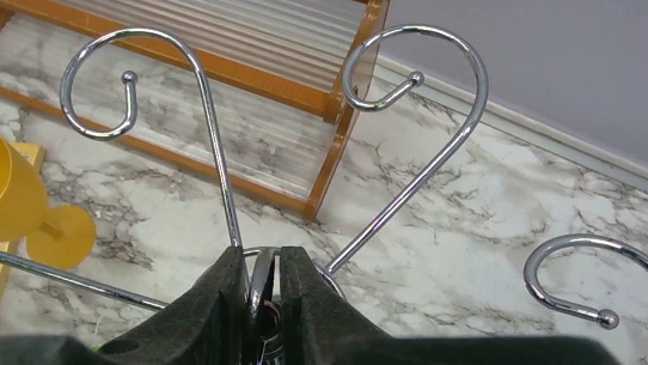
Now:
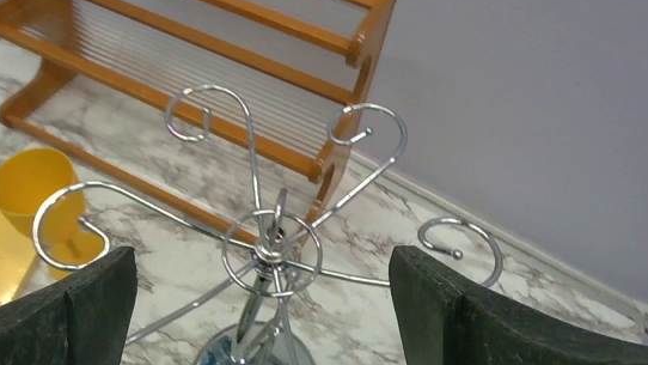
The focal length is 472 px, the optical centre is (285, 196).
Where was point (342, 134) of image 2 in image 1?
[364, 49]
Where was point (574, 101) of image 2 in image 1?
out of view
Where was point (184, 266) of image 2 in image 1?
[186, 232]
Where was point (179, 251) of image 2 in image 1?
[178, 215]
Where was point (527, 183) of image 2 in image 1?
[620, 78]
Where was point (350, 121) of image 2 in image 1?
[375, 28]
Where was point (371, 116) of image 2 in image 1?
[400, 8]
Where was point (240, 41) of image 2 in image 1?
out of view
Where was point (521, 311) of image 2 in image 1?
on the gripper
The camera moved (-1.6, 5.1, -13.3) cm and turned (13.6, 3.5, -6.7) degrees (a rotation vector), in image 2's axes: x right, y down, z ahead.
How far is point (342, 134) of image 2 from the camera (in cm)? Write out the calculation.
Match in image 1: (364, 49)
Lens distortion: small
With the camera's turn undone = (364, 49) rotated by (-13.6, -3.5, 6.7) degrees = (341, 174)
Disparity in y = 174 - 134 = 40 px
Pixels from centre = 174 - 196 = -22 px
Depth = (focal length * move down - pixels from centre * move ahead) / disparity = (472 * 5.1 - (-22) * (-13.3)) / 40 = (2407.2 - 292.6) / 40 = 2114.6 / 40 = 52.9 cm
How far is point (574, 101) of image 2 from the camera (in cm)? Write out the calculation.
Match in image 1: out of view, so can't triangulate
Estimated depth: about 51.5 cm
